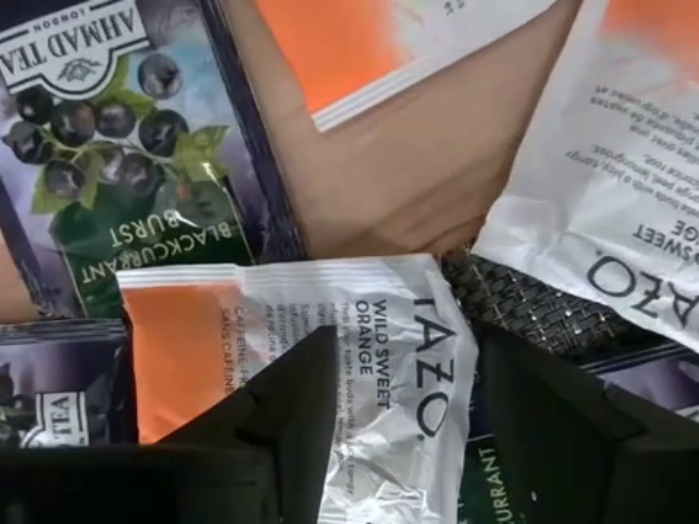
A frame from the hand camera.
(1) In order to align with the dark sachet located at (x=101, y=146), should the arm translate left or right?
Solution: left
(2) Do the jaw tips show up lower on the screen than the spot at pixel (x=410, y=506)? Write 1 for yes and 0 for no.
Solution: 0
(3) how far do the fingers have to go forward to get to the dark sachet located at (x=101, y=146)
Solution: approximately 1 cm
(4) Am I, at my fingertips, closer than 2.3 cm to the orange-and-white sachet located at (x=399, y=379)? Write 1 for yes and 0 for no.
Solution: 1
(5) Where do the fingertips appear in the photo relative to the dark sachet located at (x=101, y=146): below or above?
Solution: below
